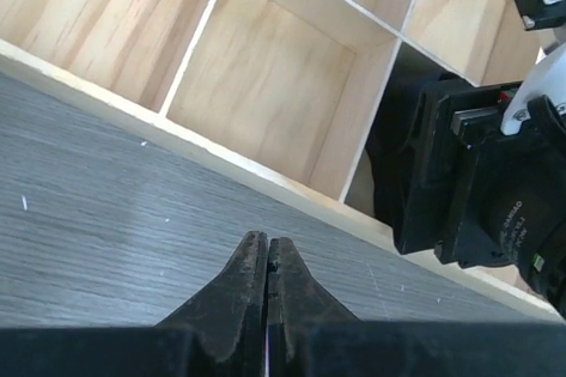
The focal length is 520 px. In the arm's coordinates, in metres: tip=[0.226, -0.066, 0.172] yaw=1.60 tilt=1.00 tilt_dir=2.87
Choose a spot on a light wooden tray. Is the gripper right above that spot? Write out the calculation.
Light wooden tray: at (223, 26)
Going straight down, the gripper lands at: (150, 230)
Error right in the picture ≈ 0.039 m
Error up in the picture ≈ 0.121 m
Picture right, in the arm's axes = (cos(yaw), sin(yaw)) = (cos(1.60), sin(1.60)) = (-0.029, 1.000)
Picture up, in the arm's axes = (-sin(yaw), cos(yaw)) = (-1.000, -0.029)
Move = error right · picture right + error up · picture up = 0.039 · (-0.029, 1.000) + 0.121 · (-1.000, -0.029) = (-0.122, 0.035) m
New position = tip + move = (0.226, -0.066) + (-0.122, 0.035) = (0.104, -0.031) m
Length of the move = √((-0.122)² + 0.035²) = 0.127 m
Lined up (within 0.02 m)? 0.127 ≥ 0.02, so no
